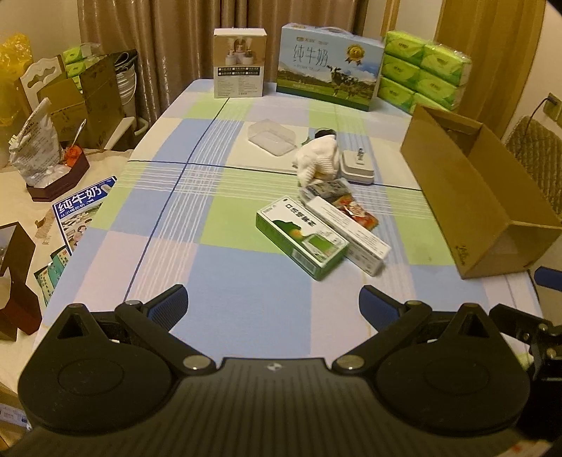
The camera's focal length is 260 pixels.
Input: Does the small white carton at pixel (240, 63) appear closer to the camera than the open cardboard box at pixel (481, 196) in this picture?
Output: No
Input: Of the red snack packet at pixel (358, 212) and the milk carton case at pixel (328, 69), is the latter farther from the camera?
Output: Yes
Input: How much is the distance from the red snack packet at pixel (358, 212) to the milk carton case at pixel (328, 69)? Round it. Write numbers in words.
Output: Eighteen inches
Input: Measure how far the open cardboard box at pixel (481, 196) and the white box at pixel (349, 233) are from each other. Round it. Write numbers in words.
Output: Eight inches
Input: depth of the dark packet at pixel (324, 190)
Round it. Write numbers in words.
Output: Sixteen inches
